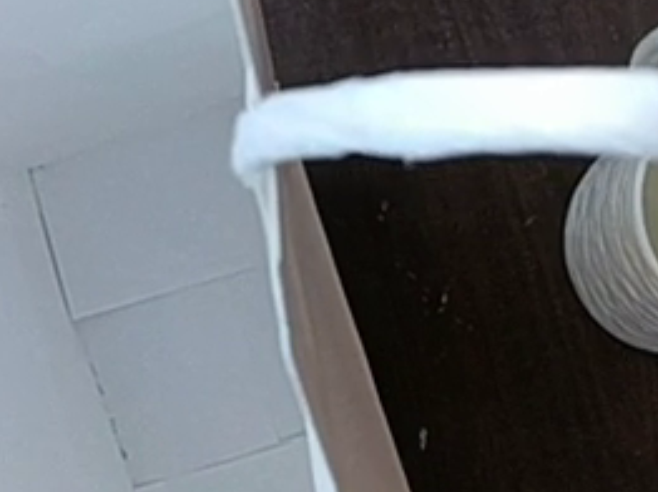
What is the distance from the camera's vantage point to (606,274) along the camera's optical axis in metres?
0.330

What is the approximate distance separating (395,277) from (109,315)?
0.125 metres

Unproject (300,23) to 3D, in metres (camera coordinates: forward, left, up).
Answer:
(0.395, 0.014, 0.105)

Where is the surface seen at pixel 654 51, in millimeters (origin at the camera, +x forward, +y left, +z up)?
(341, -139, 82)

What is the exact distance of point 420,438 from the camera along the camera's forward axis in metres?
0.363

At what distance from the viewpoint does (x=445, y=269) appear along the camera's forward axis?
37.5 centimetres

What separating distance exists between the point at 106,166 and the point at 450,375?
0.170 metres

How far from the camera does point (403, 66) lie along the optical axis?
0.391 m

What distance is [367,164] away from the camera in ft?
1.260

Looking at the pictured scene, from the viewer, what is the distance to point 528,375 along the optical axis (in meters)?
0.367

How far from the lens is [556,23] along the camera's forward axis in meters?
0.394

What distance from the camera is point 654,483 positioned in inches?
14.06

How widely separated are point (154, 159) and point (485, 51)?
165 mm

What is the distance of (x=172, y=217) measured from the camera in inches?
13.58

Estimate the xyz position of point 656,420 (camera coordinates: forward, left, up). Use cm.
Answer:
(36.2, -14.7, -8.0)
